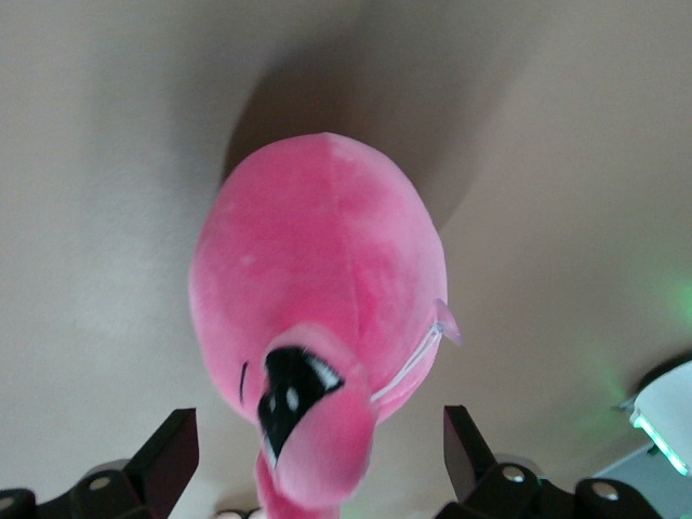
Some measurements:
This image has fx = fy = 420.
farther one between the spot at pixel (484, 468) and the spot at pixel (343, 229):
the spot at pixel (343, 229)
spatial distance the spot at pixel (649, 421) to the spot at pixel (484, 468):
571 millimeters
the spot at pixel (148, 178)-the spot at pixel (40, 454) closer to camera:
the spot at pixel (148, 178)
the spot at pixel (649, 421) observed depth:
536 millimeters
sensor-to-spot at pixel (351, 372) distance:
152 millimeters
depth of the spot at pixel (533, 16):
227 millimeters
